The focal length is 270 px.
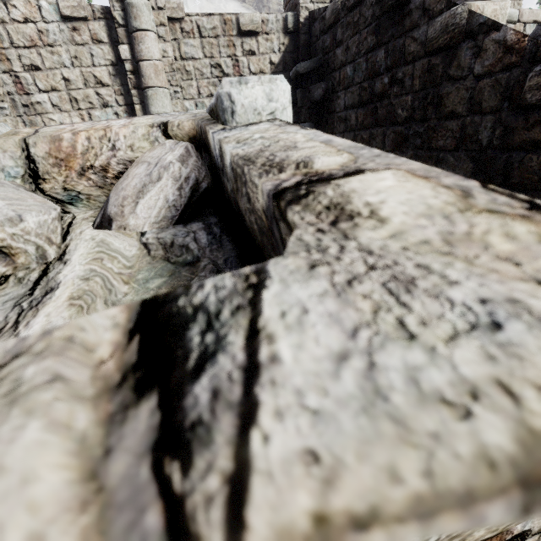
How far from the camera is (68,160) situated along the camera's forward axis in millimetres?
878

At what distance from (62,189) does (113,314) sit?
0.96 metres

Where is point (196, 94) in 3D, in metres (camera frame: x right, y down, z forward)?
(-2.20, -5.25, 8.06)

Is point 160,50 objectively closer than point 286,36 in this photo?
Yes

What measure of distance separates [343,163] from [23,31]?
1045cm

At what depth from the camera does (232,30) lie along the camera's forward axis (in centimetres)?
772

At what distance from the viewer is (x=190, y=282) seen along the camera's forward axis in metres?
0.50

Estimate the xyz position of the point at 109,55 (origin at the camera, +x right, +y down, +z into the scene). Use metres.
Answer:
(-4.30, -5.74, 7.22)

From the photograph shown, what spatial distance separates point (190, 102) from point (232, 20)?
2.47 m

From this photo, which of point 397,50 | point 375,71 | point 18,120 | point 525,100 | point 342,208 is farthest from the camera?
point 18,120

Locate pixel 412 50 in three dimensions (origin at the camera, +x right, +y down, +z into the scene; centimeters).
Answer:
(247, -382, 469)

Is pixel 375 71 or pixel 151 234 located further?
pixel 375 71

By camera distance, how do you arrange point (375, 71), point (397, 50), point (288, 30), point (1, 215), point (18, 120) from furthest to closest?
1. point (288, 30)
2. point (18, 120)
3. point (375, 71)
4. point (397, 50)
5. point (1, 215)

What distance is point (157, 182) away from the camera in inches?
31.4

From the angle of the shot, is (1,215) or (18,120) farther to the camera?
(18,120)

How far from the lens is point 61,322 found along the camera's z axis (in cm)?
46

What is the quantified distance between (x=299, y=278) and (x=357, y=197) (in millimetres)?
129

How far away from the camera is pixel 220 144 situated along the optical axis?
24.5 inches

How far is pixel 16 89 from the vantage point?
6.96m

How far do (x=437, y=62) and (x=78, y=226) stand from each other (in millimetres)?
5729

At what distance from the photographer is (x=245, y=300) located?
202 millimetres

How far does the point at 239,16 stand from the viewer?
7.57 m

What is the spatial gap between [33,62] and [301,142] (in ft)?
33.3
